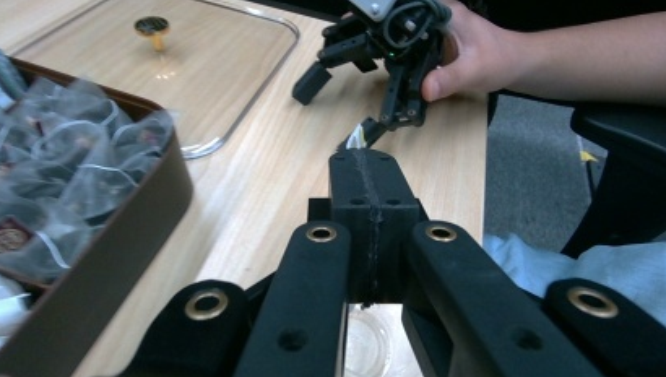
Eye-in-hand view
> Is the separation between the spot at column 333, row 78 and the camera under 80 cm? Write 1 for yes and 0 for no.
1
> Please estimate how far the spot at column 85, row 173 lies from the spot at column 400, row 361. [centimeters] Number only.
21.5
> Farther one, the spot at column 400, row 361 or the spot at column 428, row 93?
spot at column 428, row 93
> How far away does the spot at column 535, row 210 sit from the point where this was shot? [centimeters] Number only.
110.9
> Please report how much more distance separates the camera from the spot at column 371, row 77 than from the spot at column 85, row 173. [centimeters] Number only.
19.6
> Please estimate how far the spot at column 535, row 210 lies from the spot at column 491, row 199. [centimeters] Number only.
14.1
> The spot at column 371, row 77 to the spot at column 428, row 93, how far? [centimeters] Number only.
13.5
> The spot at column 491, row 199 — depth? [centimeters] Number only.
111.8
